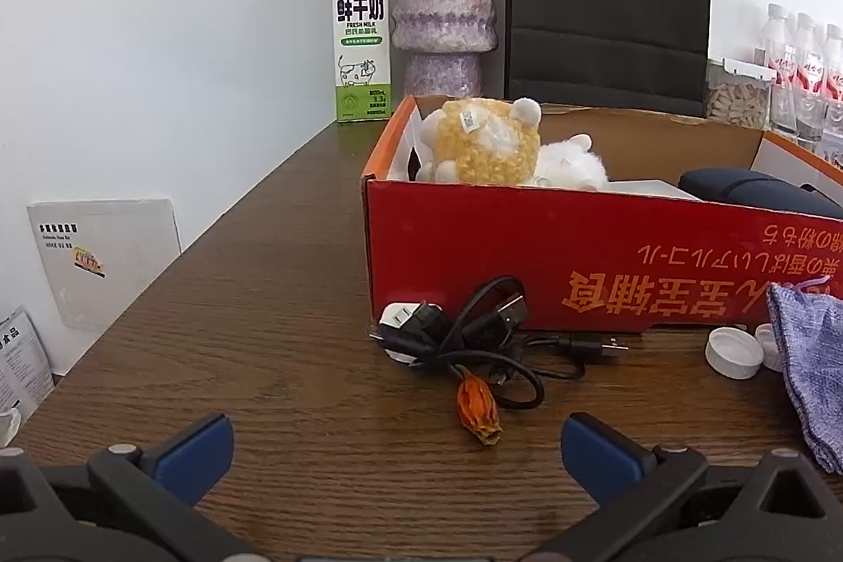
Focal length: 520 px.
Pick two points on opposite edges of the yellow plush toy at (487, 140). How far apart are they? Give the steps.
Physical size ≈ 6.2 cm
Opposite edges: (419, 139), (539, 142)
Apparent size = sqrt((539 - 419)^2 + (142 - 139)^2) = 120 px
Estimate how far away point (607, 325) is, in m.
0.230
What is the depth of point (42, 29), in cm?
73.0
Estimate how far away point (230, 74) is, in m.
0.745
